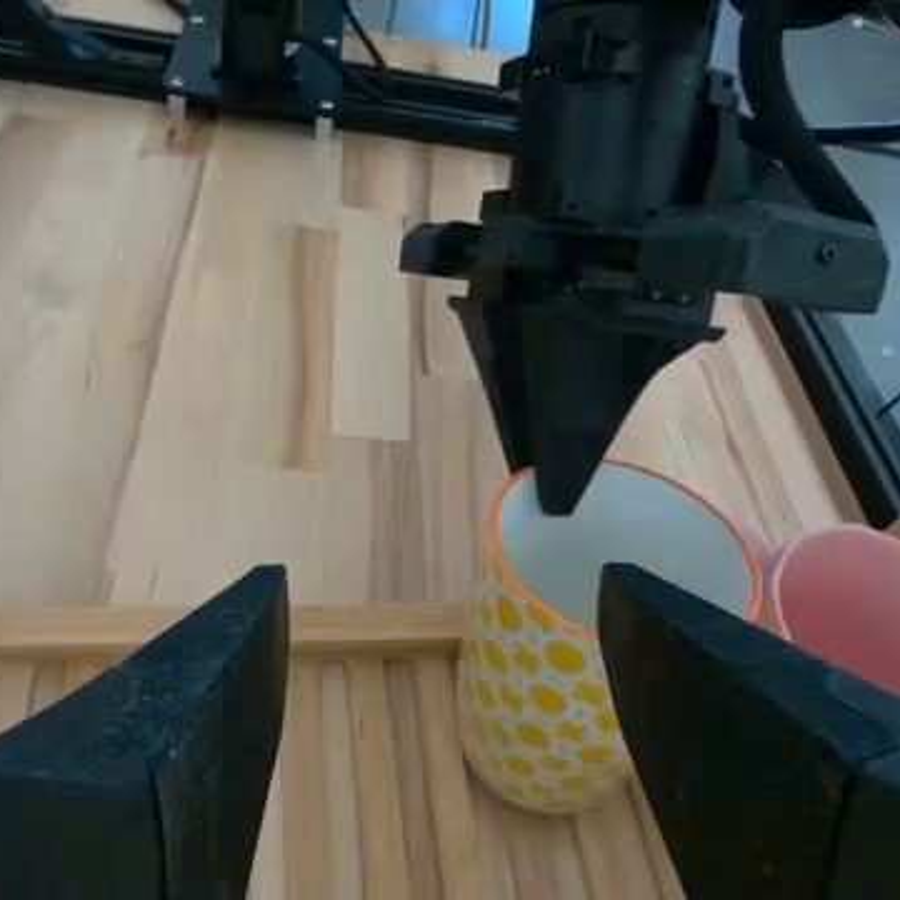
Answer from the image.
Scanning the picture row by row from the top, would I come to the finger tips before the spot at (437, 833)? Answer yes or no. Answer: Yes
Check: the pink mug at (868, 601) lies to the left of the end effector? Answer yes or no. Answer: No
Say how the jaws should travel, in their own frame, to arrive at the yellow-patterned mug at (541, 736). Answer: 0.045 metres to the right, then 0.126 metres down, then 0.124 metres forward
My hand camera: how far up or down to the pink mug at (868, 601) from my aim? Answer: 0.098 metres down
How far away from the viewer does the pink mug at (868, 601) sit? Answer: Roughly 0.297 metres
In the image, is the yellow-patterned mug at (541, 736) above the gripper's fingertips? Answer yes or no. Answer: No
